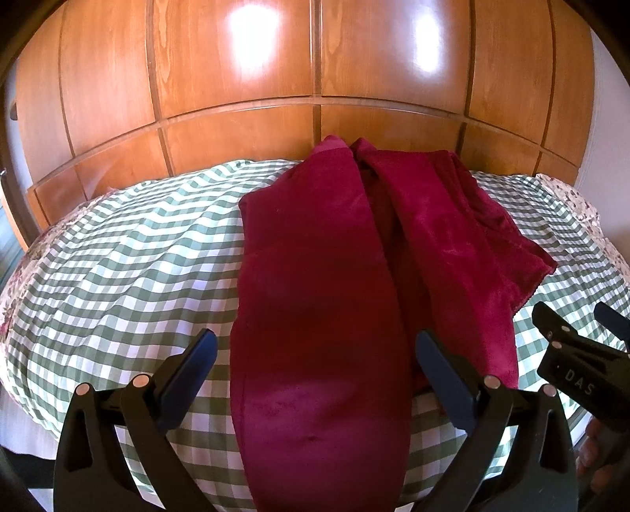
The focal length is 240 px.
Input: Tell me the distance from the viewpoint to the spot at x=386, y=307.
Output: The spot at x=386, y=307 sits about 215 mm away.
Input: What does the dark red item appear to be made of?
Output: It appears to be made of a soft, velvety fabric.
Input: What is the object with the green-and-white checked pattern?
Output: A bedcover
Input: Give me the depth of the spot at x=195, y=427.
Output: About 153 mm.
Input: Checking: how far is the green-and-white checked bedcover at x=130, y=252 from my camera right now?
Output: Its depth is about 313 mm.
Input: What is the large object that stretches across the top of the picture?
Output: A panelled headboard
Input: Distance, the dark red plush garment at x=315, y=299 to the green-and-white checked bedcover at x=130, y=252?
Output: My estimate is 320 mm.
